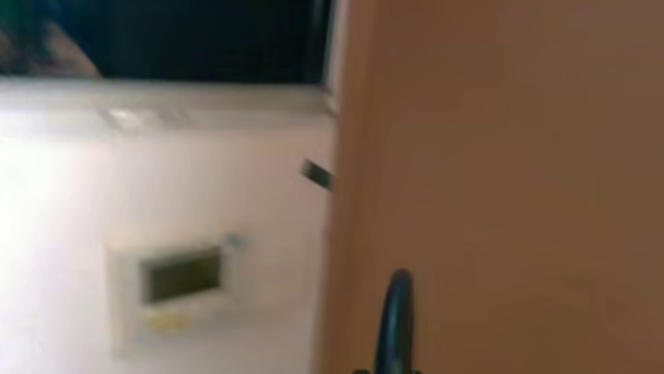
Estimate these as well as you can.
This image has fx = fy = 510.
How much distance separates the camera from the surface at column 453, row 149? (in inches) 18.2 inches
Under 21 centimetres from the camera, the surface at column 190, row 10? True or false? False
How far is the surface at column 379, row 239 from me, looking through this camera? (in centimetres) 56.5 centimetres
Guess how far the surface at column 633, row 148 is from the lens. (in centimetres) 32.7 centimetres
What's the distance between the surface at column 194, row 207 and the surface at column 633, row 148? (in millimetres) 401 millimetres
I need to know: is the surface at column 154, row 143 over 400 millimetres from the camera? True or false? True
